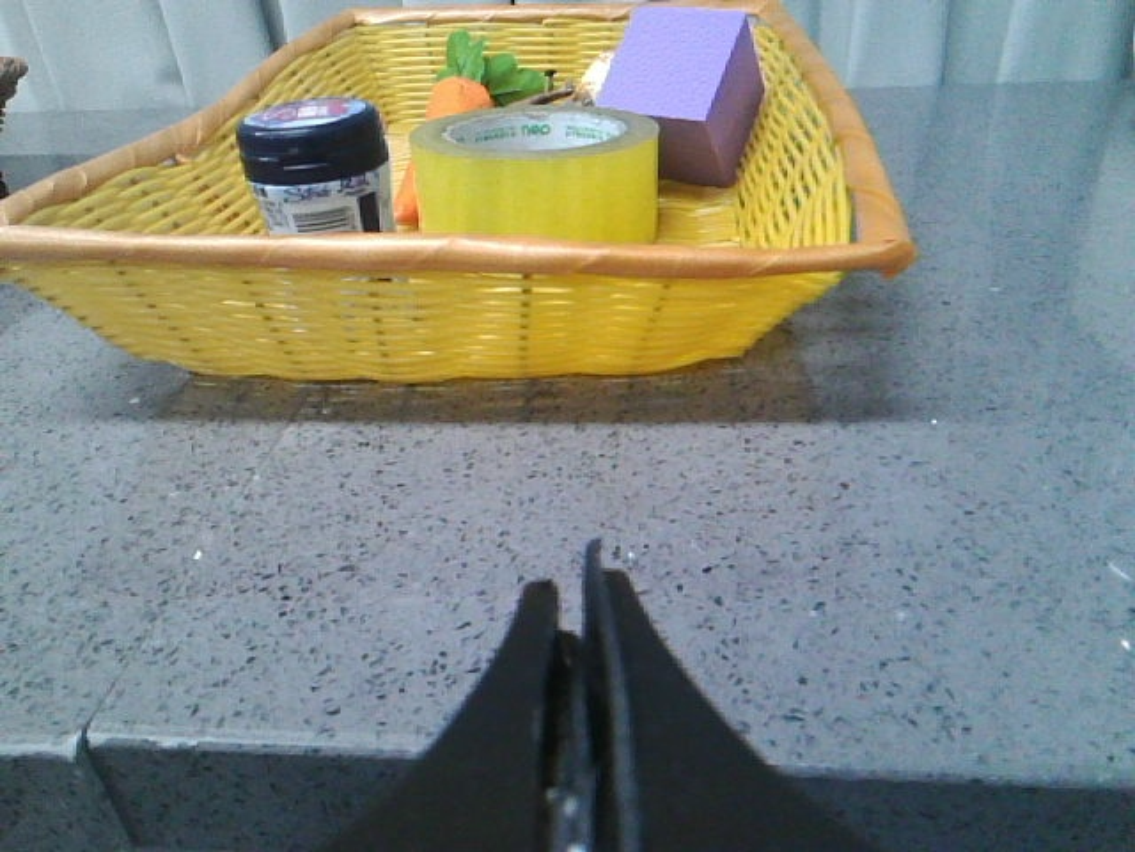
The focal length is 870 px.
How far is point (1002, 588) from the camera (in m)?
0.21
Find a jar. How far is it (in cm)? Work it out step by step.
Pixel: (316, 167)
Opposite edges: (243, 170), (388, 162)
Size in pixels = sqrt((388 - 243)^2 + (170 - 162)^2) = 145 px
Actual size ≈ 4.7 cm
Depth = focal length * actual size / size in pixels = 870 * 4.7 / 145 = 28.2 cm
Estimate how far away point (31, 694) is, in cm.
19.7
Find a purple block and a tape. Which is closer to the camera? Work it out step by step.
Purple block: at (690, 89), depth ≈ 41.1 cm
Tape: at (532, 174), depth ≈ 33.6 cm
Depths: 33.6 < 41.1
Closer to the camera: tape
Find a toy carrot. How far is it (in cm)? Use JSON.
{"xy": [465, 89], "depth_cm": 49.8}
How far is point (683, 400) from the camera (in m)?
0.29
